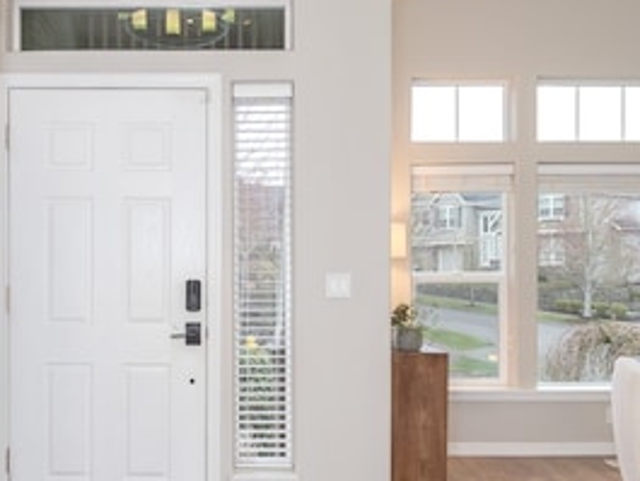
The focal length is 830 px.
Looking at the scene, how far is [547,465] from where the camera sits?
5.56m

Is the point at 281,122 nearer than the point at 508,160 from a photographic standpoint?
Yes

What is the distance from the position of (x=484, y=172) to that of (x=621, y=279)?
4.00 feet

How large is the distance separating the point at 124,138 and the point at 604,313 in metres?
3.76

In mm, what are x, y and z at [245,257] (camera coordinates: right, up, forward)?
(-368, -84, 3950)

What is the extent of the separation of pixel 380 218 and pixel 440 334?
2.17m

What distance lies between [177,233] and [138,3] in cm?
113

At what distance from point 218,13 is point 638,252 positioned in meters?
3.60

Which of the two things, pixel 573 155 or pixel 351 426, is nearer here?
pixel 351 426

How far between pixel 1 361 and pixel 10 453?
1.45 ft

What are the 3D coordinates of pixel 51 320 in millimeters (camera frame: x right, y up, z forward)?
(-1277, -378, 3795)

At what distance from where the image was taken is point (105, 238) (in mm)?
3835

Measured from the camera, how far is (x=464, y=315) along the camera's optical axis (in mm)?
5921

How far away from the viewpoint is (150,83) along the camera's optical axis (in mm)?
3882

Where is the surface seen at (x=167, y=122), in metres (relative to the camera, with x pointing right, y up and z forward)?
(-0.73, 0.56, 3.89)

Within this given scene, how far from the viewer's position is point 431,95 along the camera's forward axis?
5.97 meters

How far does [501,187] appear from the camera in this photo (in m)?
5.96

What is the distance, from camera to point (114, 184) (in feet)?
12.6

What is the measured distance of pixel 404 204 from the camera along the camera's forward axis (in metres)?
5.46

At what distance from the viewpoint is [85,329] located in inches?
150

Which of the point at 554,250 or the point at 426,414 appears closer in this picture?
the point at 426,414
